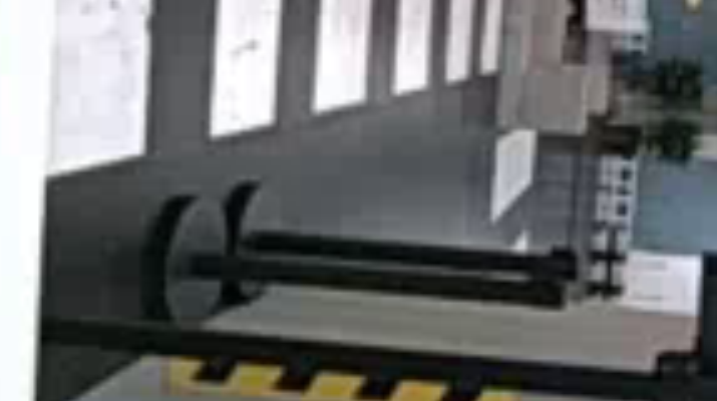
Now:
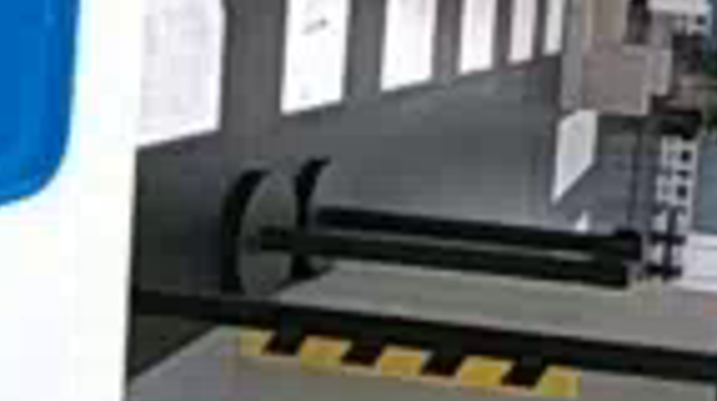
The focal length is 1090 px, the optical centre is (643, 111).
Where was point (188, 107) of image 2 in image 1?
[111, 133]
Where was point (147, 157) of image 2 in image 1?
[64, 186]
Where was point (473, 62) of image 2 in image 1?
[409, 83]
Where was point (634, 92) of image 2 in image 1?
[572, 111]
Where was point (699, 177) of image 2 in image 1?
[639, 195]
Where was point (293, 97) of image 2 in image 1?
[222, 121]
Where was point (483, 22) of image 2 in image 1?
[419, 43]
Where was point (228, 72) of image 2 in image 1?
[153, 96]
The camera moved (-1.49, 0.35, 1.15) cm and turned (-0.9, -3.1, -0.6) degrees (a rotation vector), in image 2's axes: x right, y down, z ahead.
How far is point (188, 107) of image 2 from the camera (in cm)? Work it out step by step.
In image 1: (111, 133)
Lens distortion: small
Corrected for the turn = (111, 133) rotated by (0.9, 3.1, 0.6) degrees = (182, 110)
Disparity in x = 182 - 188 = -6 px, too small to triangulate
Depth ≈ 215.2 cm
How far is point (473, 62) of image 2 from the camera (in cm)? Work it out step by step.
In image 1: (409, 83)
Lens distortion: small
Corrected for the turn = (409, 83) rotated by (0.9, 3.1, 0.6) degrees = (470, 64)
Disparity in x = 470 - 473 = -3 px, too small to triangulate
Depth ≈ 441.5 cm
